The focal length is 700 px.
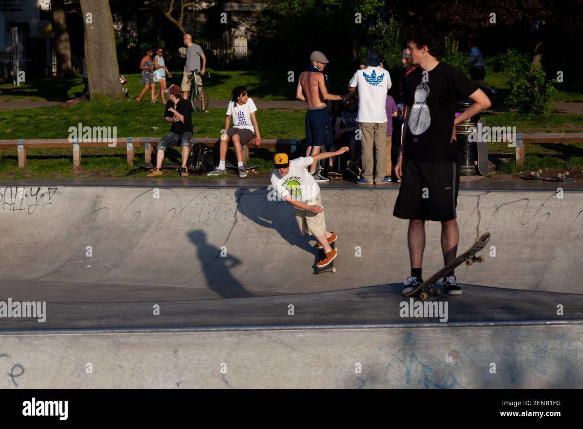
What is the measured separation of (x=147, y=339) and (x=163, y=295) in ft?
10.3

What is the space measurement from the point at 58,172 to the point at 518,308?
1015 cm

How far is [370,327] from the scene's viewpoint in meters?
4.62

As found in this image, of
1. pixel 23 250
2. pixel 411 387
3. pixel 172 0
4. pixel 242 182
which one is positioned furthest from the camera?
pixel 172 0

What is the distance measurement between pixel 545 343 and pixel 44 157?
12204 millimetres

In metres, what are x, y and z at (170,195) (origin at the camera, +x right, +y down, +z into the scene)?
(-1.69, -0.27, 9.79)

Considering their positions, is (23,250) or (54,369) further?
(23,250)

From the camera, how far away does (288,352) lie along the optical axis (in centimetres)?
455

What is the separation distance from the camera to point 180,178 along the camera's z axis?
1192 cm

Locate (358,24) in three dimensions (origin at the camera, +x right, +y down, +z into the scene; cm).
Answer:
(286, -809, 2977)

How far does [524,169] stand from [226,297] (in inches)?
247

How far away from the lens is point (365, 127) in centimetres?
1012

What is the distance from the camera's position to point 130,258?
8.95 m

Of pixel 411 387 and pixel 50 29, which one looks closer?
pixel 411 387

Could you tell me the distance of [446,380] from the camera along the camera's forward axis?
14.4 feet

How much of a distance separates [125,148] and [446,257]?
34.7ft

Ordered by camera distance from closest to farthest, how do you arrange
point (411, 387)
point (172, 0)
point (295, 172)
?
1. point (411, 387)
2. point (295, 172)
3. point (172, 0)

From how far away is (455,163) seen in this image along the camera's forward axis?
530cm

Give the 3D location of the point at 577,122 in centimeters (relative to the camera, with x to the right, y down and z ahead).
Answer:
(599, -193, 1463)

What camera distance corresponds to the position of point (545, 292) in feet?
18.3

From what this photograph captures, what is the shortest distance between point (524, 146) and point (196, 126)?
6.95 meters

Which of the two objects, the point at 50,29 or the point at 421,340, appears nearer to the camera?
the point at 421,340

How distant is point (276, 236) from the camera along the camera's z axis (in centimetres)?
895
